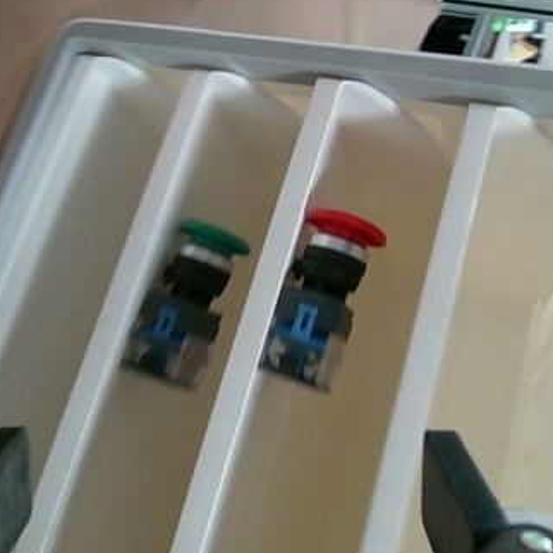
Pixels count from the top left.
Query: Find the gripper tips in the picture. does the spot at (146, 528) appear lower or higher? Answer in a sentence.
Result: The spot at (146, 528) is lower in the picture.
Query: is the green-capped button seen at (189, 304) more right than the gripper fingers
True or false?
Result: false
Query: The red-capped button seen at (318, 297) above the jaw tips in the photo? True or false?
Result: True.
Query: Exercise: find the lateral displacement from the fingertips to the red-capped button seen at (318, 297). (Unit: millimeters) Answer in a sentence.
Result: With respect to the gripper tips, the lateral displacement of the red-capped button seen at (318, 297) is 31mm right.
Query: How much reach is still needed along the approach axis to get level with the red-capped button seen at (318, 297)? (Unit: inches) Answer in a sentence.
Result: The forward offset of the red-capped button seen at (318, 297) from the gripper's fingertips along the approach axis is 4.6in.
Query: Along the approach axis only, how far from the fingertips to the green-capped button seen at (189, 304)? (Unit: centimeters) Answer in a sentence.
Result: Projected onto the approach axis, the distance from the fingertips to the green-capped button seen at (189, 304) comes to 15.2cm.
